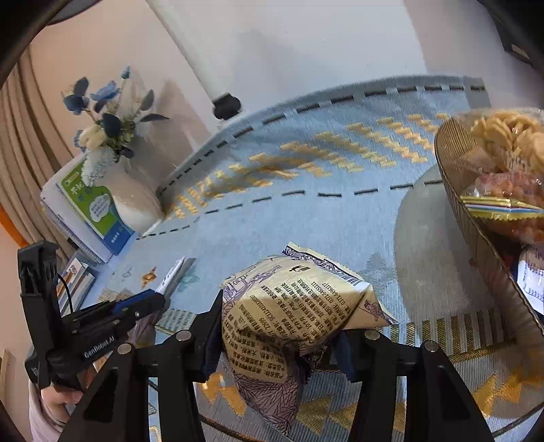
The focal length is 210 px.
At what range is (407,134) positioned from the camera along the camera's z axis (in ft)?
0.63

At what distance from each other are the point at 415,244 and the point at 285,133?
18.0 cm

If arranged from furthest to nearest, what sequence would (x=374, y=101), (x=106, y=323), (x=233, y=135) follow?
(x=233, y=135) > (x=374, y=101) > (x=106, y=323)

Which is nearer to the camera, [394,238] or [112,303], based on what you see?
[394,238]

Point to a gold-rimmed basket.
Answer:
(486, 266)

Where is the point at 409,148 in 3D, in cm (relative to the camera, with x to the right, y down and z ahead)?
(16.4, -11.1, 19.6)

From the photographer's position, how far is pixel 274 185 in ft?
0.84

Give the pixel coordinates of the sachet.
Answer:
(173, 271)

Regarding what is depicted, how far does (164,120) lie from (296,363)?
44.3 centimetres

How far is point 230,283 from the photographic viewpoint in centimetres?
10.1

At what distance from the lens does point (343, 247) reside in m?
0.17

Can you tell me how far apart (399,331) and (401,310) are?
1.5 centimetres

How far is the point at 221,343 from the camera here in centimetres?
8.8

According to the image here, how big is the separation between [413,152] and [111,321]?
1.179 feet

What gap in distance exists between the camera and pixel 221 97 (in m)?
0.21

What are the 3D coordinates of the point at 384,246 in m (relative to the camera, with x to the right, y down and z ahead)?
(0.090, 0.005, 0.154)

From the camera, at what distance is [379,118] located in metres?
0.20

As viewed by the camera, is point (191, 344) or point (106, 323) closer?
point (191, 344)

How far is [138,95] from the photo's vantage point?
28.1cm
